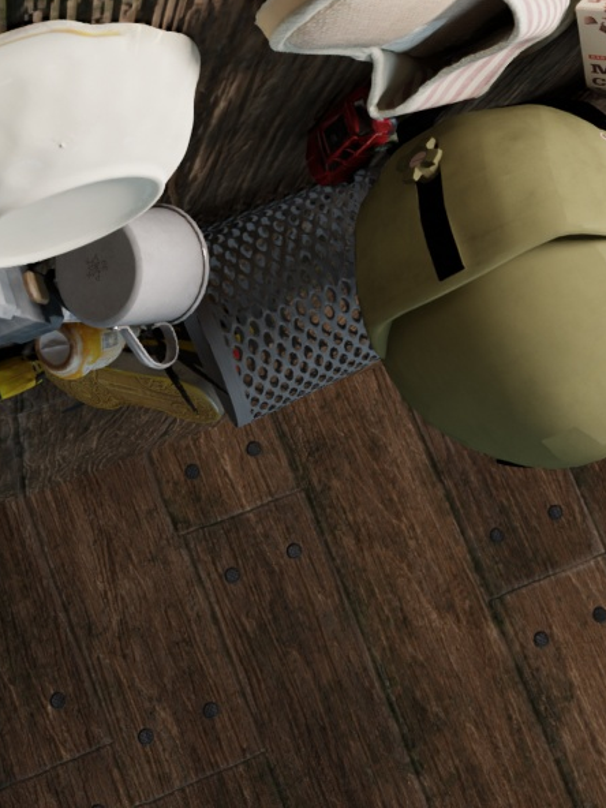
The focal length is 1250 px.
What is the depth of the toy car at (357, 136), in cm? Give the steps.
Edges: (315, 182), (393, 118)
Real size across the line of sight ≈ 6.6 cm
Size in the image = sqrt((393 - 315)^2 + (182 - 118)^2) = 101 px
Depth = focal length * real size / size in the image = 1250 * 6.6 / 101 = 81.7 cm
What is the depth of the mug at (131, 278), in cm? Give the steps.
Edges: (156, 205), (156, 370)
Real size across the line of sight ≈ 11.1 cm
Size in the image = 370 - 205 = 165 px
Depth = focal length * real size / size in the image = 1250 * 11.1 / 165 = 84.1 cm
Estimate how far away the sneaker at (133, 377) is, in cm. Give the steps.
Edges: (36, 360), (221, 391)
Real size across the line of sight ≈ 17.5 cm
Size in the image = sqrt((221 - 36)^2 + (391 - 360)^2) = 188 px
Depth = focal length * real size / size in the image = 1250 * 17.5 / 188 = 116.4 cm
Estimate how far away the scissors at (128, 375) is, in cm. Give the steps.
Edges: (33, 364), (216, 393)
Real size across the line of sight ≈ 13.2 cm
Size in the image = sqrt((216 - 33)^2 + (393 - 364)^2) = 185 px
Depth = focal length * real size / size in the image = 1250 * 13.2 / 185 = 89.2 cm
